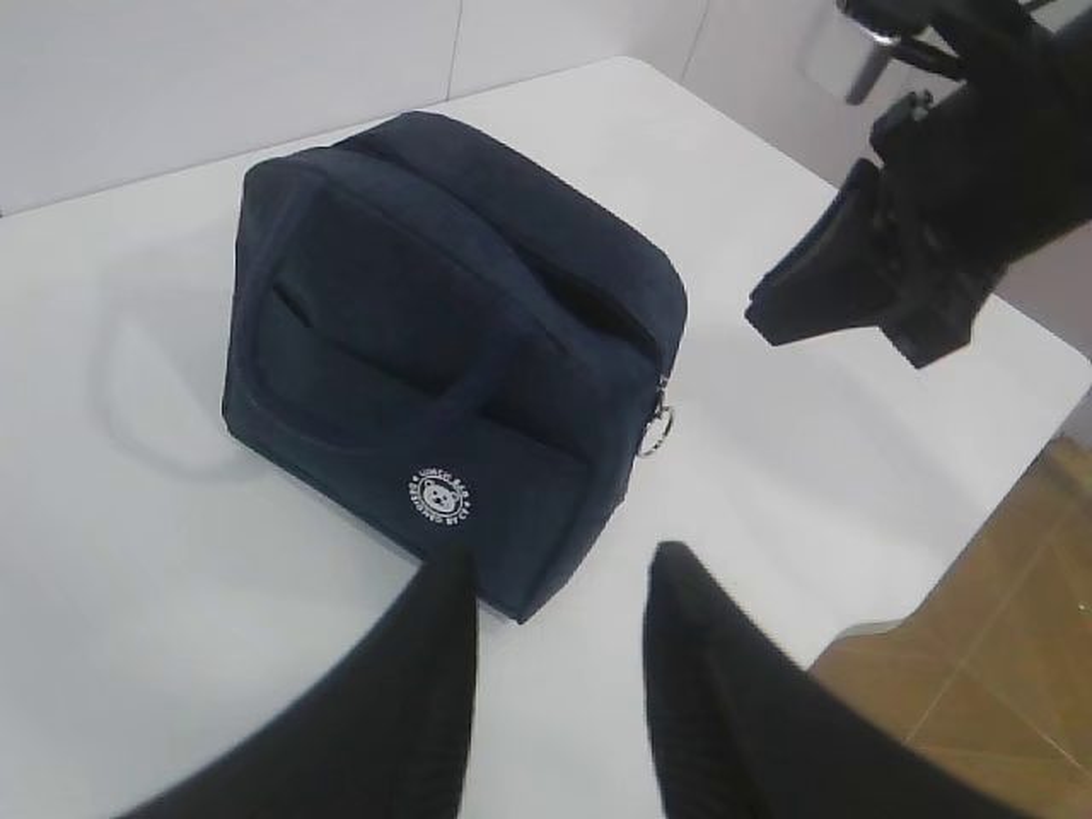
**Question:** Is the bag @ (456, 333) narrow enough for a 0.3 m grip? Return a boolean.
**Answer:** true

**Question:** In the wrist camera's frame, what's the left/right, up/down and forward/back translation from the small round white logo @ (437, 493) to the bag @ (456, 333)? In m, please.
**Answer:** right: 0.015, up: 0.073, back: 0.058

